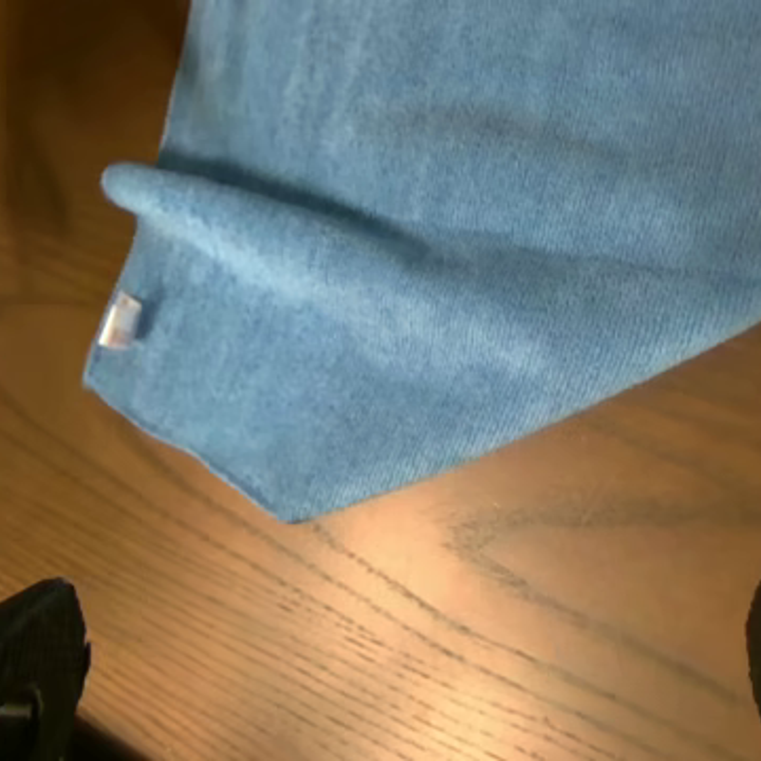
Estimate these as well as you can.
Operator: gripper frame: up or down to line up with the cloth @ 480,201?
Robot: Shift up.
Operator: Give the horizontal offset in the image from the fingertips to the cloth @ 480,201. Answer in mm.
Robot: Estimate: 26 mm right.
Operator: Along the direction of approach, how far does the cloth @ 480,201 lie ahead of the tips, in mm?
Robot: Roughly 181 mm ahead of the tips.
